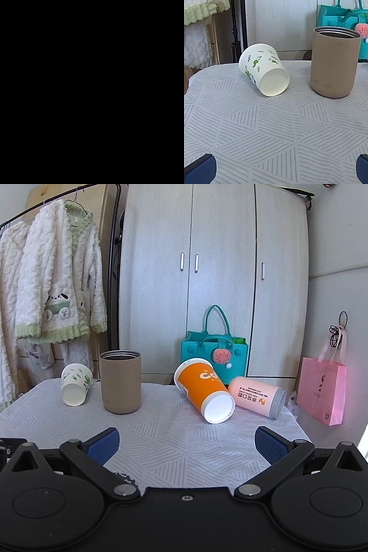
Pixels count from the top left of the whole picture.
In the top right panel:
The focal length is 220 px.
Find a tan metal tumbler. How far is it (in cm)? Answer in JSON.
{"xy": [333, 62], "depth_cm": 31.9}
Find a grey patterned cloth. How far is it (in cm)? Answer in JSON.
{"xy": [281, 129], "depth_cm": 28.7}
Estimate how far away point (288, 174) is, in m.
0.22
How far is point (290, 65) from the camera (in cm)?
46.2
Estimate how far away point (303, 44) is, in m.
1.07
